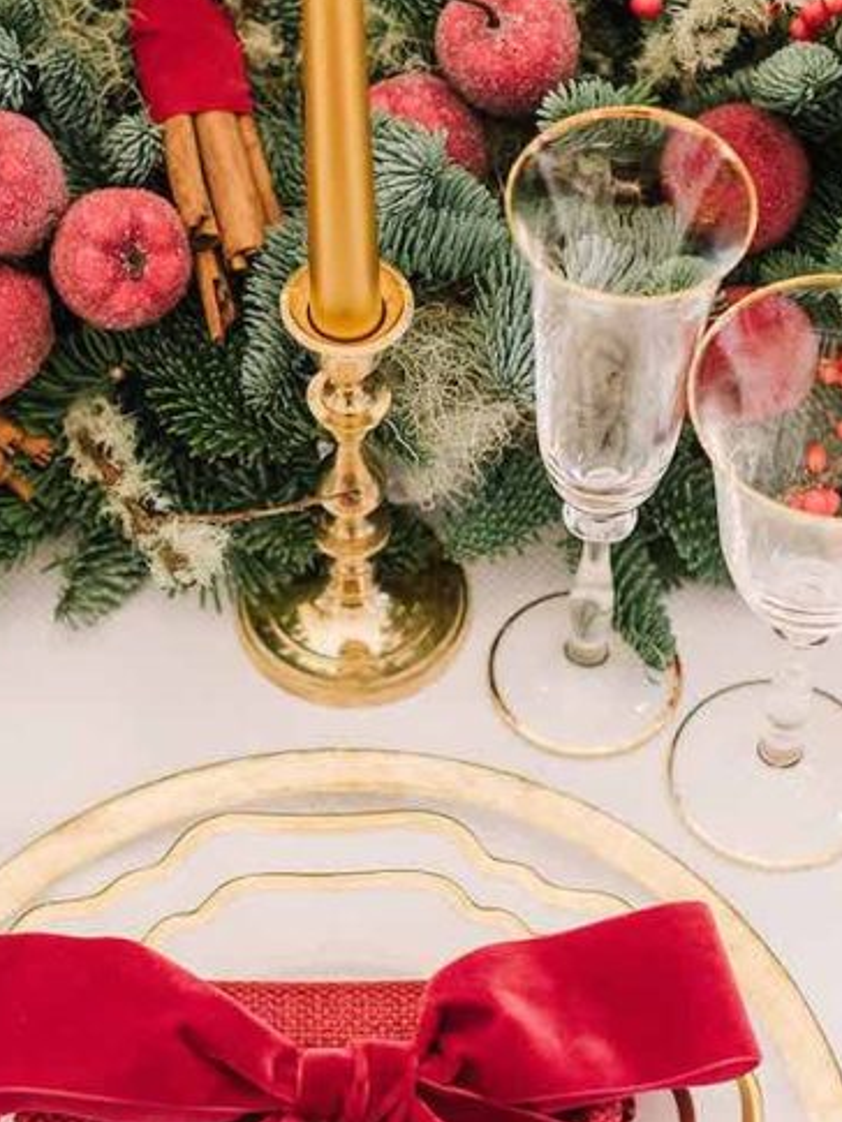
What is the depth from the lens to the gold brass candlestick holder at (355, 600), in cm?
97.7
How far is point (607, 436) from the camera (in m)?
0.84
